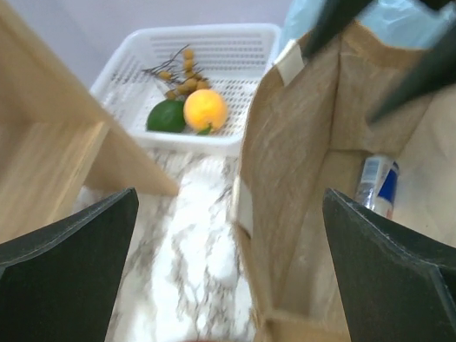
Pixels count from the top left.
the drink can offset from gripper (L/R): right: 18.5 cm
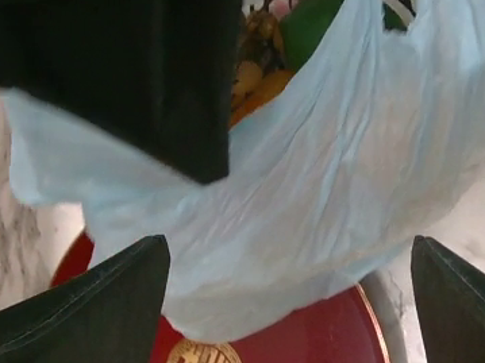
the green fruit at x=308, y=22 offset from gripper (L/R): right: 0.5 cm
